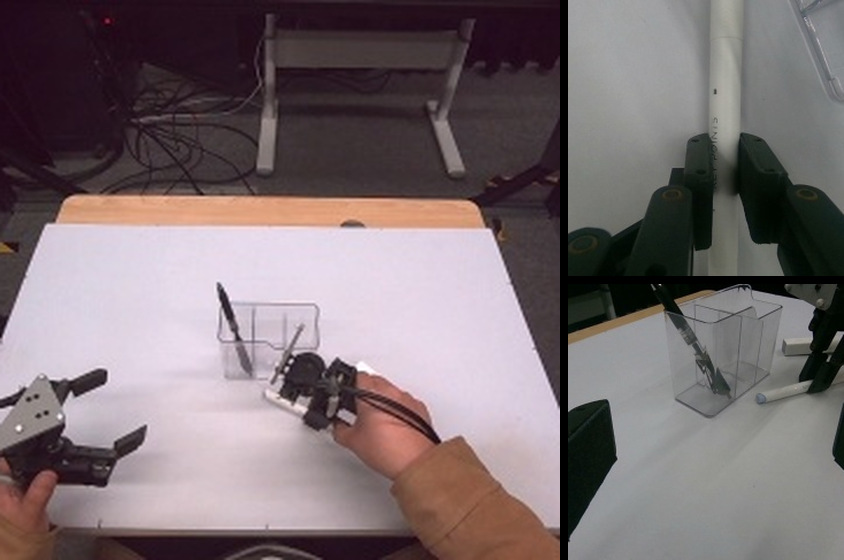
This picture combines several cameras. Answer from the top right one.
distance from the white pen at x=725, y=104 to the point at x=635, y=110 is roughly 4.3 cm
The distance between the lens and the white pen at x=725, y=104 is 8.2 cm.
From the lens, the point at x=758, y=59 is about 10.7 cm away.
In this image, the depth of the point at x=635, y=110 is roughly 10.5 cm.
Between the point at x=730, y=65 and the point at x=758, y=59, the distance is 3.1 cm.
